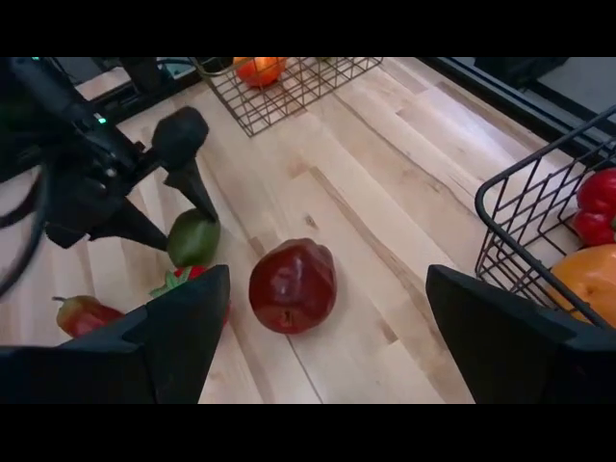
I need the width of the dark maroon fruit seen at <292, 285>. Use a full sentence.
The real width of the dark maroon fruit seen at <292, 285> is roughly 7.2 cm.
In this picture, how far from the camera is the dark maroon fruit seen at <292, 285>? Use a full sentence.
Looking through the camera, the dark maroon fruit seen at <292, 285> is about 24.9 cm away.
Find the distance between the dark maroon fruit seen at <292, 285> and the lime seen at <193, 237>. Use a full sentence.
The real-world distance between the dark maroon fruit seen at <292, 285> and the lime seen at <193, 237> is approximately 13.5 cm.
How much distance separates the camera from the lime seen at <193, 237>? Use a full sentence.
The camera sees the lime seen at <193, 237> at a depth of 32.5 cm.
